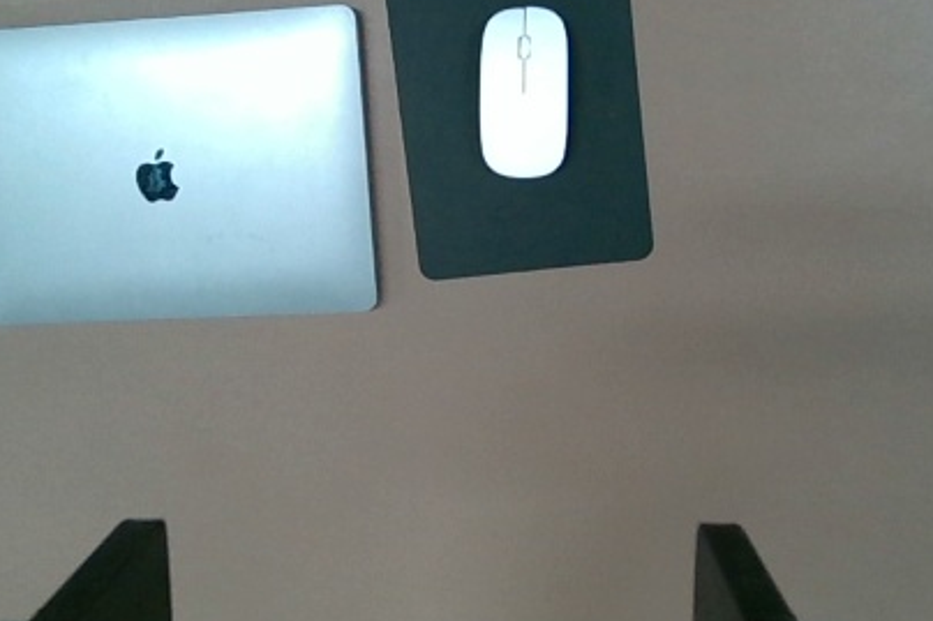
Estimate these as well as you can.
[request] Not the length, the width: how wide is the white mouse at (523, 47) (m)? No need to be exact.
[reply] 0.06 meters.
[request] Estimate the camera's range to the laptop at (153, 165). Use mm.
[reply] 631 millimeters.
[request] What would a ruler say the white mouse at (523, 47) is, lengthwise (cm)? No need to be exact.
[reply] 11 centimeters.
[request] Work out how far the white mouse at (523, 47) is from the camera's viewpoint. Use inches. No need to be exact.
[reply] 23 inches.
